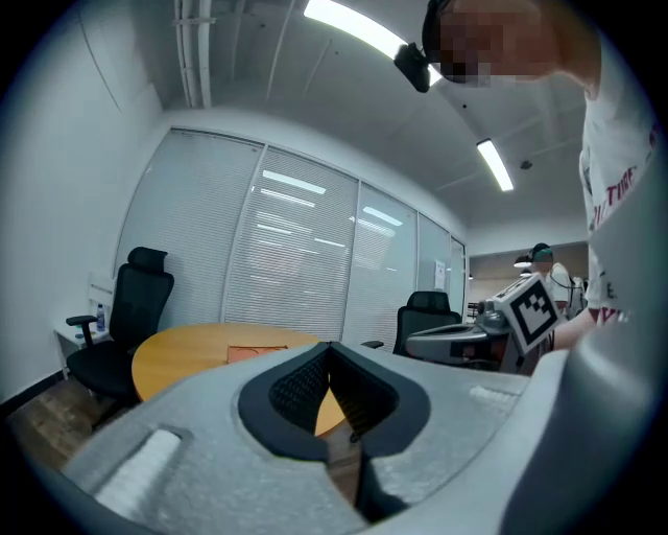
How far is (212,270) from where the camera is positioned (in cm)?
108.1

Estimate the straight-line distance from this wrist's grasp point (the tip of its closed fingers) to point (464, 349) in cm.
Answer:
12.8

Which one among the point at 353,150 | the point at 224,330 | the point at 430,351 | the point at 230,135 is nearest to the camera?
the point at 430,351

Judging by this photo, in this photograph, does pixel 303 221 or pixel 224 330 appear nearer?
pixel 224 330

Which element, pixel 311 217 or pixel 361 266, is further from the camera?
pixel 361 266

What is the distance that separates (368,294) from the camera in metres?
1.690

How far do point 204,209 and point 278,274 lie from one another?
85.7 centimetres

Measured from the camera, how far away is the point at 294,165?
4.702 ft

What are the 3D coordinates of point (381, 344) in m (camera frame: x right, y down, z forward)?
(0.362, 0.593, 1.080)

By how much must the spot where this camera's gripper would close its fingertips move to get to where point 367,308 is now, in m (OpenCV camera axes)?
(0.373, 0.425, 1.562)

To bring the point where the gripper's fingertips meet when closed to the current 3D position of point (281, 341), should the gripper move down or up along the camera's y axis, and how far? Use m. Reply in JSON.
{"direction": "down", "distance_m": 0.412}

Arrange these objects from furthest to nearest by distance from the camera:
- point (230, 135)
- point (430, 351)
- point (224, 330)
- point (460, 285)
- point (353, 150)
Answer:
1. point (460, 285)
2. point (353, 150)
3. point (230, 135)
4. point (224, 330)
5. point (430, 351)

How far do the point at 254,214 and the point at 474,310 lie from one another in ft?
19.906

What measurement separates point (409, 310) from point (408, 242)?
44.73 inches

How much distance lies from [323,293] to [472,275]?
577.0 centimetres

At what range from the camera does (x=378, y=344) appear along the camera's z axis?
3.523 ft

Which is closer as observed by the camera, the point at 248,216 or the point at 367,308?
the point at 248,216

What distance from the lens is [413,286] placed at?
204.5 centimetres

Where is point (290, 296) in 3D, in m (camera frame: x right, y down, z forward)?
(-0.372, 0.271, 1.336)

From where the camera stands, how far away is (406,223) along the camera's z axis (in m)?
2.075

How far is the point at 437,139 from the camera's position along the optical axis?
1.905m

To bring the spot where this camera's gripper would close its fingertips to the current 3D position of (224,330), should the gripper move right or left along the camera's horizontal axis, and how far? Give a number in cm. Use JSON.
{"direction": "left", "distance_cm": 68.0}

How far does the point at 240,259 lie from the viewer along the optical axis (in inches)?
46.38

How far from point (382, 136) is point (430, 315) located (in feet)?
8.780

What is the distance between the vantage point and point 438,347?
13.8 centimetres

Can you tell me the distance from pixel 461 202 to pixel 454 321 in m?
3.681

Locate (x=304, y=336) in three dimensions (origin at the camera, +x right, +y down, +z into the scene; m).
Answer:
(-0.203, 0.504, 1.038)
